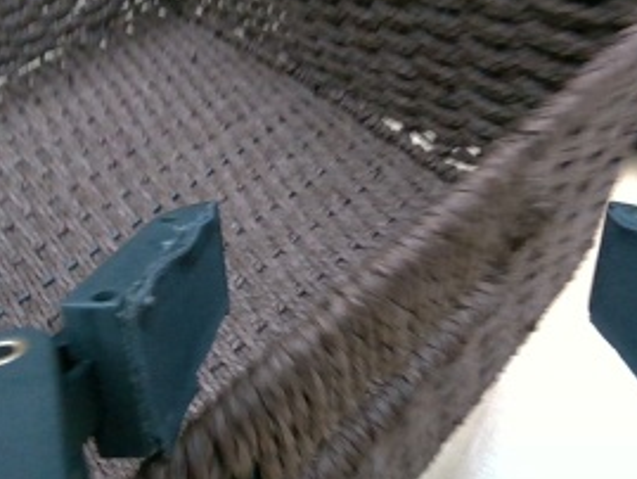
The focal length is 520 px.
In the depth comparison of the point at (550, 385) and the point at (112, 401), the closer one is the point at (112, 401).
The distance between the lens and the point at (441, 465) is 175 mm.
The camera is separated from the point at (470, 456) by 175 mm.
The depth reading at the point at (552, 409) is 179 mm.
